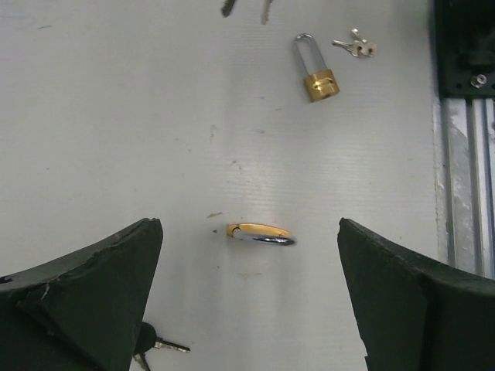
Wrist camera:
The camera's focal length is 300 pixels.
Question: If this photo were printed on thin paper and viewed from the back against a light, which side would the key at 354,48 be on, right or left?
Answer: Left

Question: If you ran np.flipud on the photo, which side would the key at 354,48 appear on, left or right?
Answer: Right

